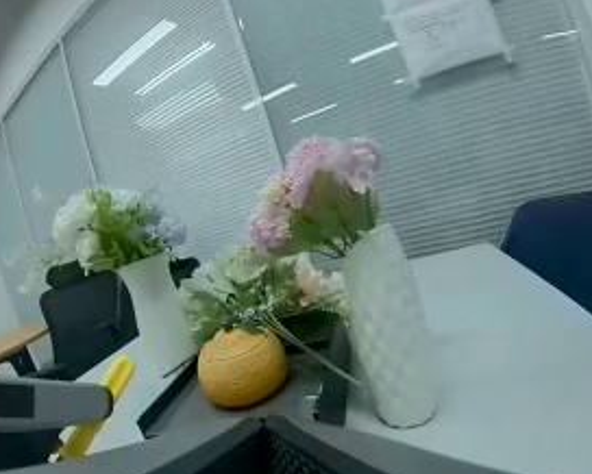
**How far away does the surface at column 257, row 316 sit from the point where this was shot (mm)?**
~439 mm

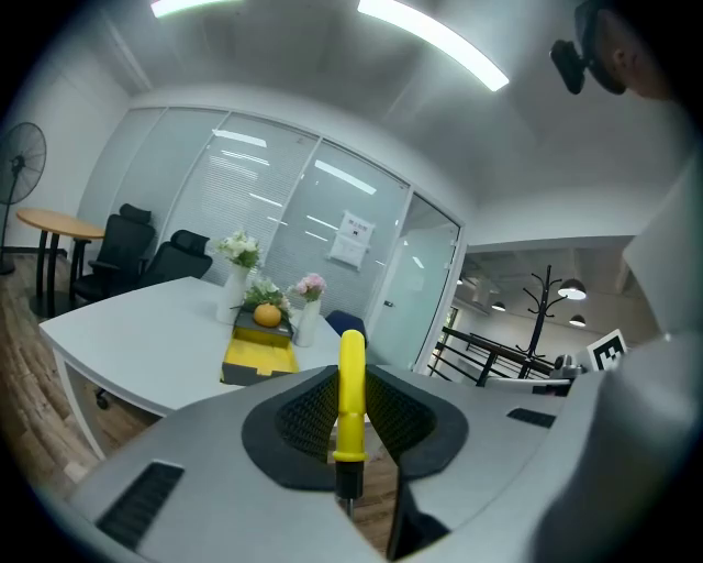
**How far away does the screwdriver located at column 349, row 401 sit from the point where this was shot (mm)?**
~96 mm

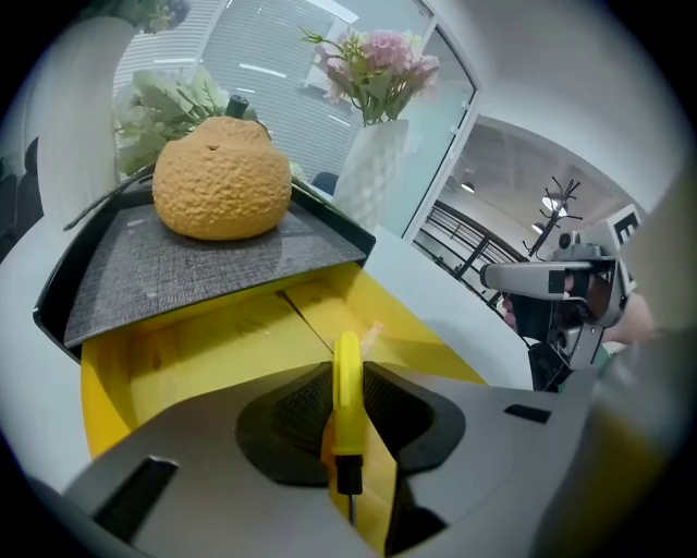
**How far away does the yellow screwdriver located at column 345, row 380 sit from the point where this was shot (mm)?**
~99 mm

